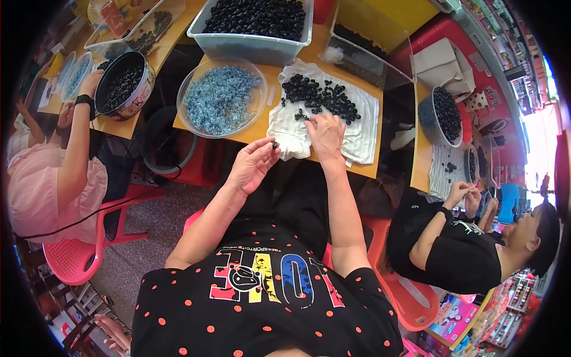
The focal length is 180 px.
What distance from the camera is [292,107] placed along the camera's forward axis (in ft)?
1.531

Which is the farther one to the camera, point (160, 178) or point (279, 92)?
point (160, 178)

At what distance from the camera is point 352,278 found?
27.8 centimetres

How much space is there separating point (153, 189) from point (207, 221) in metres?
0.772

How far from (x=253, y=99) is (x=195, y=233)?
1.161 ft

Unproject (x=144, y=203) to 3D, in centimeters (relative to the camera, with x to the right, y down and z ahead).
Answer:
(-84.5, 16.0, 81.6)

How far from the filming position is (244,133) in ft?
1.448

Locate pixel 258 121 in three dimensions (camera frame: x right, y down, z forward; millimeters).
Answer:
(-79, -140, 447)

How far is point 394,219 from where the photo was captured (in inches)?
26.56

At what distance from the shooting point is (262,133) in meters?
0.450

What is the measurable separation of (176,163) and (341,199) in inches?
22.73

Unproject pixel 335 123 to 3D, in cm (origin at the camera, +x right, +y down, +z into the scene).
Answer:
(10.9, -12.5, 41.0)

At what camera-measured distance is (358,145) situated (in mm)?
503

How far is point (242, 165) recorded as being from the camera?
0.354 metres

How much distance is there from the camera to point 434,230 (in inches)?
17.29

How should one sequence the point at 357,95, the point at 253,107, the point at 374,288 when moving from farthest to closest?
the point at 357,95, the point at 253,107, the point at 374,288

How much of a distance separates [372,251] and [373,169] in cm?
46.2

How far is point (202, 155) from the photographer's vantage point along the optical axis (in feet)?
2.061

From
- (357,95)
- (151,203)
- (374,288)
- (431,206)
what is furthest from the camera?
(151,203)

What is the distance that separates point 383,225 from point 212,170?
0.852 m

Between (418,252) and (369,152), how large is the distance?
375 mm

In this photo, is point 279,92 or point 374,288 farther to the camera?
point 279,92
